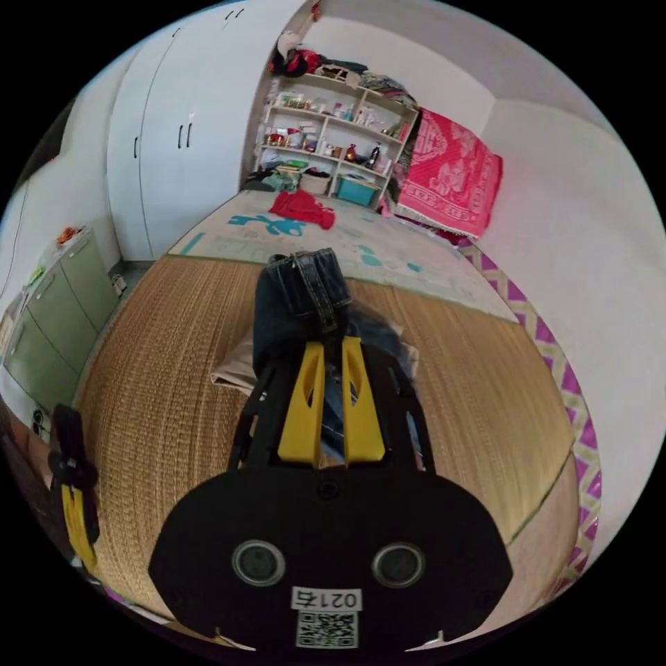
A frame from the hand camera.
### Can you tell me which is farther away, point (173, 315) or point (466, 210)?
The farther one is point (466, 210).

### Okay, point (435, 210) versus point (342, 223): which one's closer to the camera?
The closer one is point (342, 223).

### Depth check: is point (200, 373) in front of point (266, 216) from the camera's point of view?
yes

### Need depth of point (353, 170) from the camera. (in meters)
The depth is 1.65 m.

